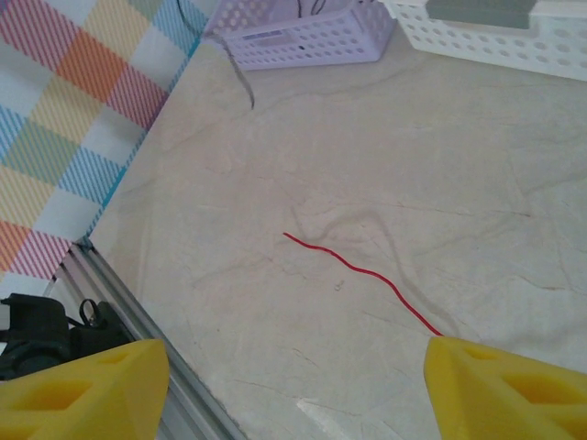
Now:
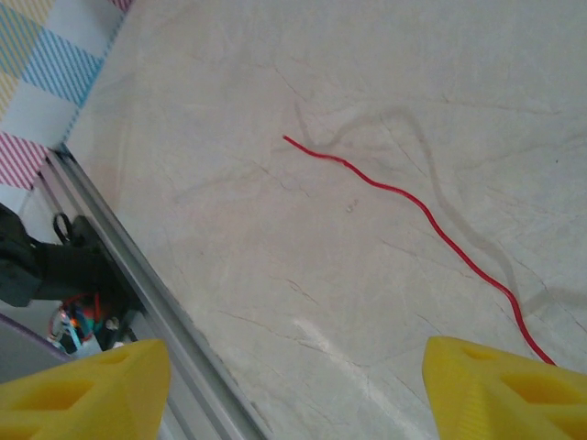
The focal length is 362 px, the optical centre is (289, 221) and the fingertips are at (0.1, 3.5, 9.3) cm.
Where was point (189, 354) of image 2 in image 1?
[207, 421]
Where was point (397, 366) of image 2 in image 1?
[383, 412]
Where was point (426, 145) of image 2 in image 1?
[390, 238]
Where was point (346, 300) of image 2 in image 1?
[340, 361]
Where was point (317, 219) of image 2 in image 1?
[313, 297]
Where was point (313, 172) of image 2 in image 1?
[308, 260]
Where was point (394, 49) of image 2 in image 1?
[362, 168]
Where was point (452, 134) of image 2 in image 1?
[407, 229]
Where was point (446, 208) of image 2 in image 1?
[408, 284]
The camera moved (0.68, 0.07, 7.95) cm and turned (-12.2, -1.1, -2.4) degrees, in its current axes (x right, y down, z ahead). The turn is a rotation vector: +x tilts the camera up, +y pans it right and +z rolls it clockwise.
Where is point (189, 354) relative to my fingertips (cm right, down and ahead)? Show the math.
Same point in image 1: (207, 421)
Lens distortion: small, but there's too little parallax to triangulate reliably
Depth by eye ≈ 31.5 cm
Right of the camera ≈ -8.8 cm
Down from the camera ≈ 11.7 cm
From the fingertips = (right, down, depth) − fingertips = (-8.8, 11.7, 31.5) − (0.1, 3.5, 9.3) = (-8.9, 8.2, 22.2) cm
If I closed now, would that point be between the fingertips? no
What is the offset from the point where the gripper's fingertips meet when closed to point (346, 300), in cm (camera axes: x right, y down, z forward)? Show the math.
Same point in image 1: (340, 361)
Lens distortion: small, but there's too little parallax to triangulate reliably
Depth by eye ≈ 24.1 cm
Right of the camera = (x − centre x) × depth / focal length = (346 − 289) × 24.1 / 362 = 3.8 cm
Down from the camera = (y − centre y) × depth / focal length = (300 − 221) × 24.1 / 362 = 5.3 cm
From the fingertips = (right, down, depth) − fingertips = (3.8, 5.3, 24.1) − (0.1, 3.5, 9.3) = (3.7, 1.8, 14.8) cm
If I closed now, would that point be between the fingertips? no
